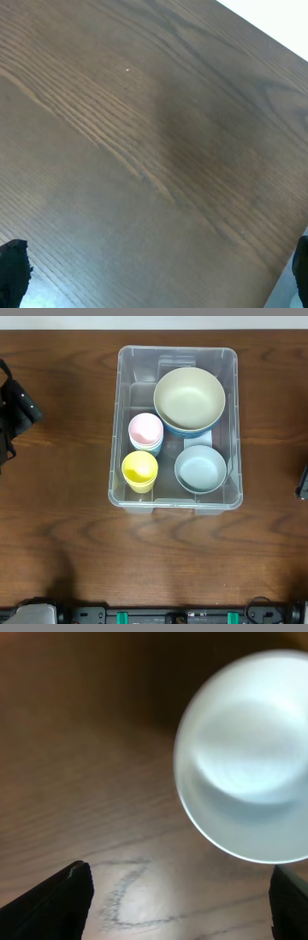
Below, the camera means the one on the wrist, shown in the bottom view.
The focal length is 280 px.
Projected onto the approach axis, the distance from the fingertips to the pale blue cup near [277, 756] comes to 12 centimetres.
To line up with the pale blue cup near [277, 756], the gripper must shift right.
